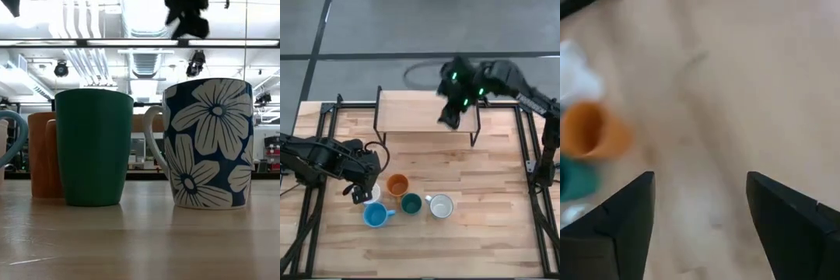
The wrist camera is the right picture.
Please report the left/right offset of the orange mug at pixel <591, 130> from the gripper.
[a] 17.0 centimetres to the left [b] 17.0 centimetres to the right
Answer:
a
how much further forward from the jaw tips to the orange mug at pixel <591, 130>
[a] 53.1 centimetres [b] 32.2 centimetres
Answer:
b
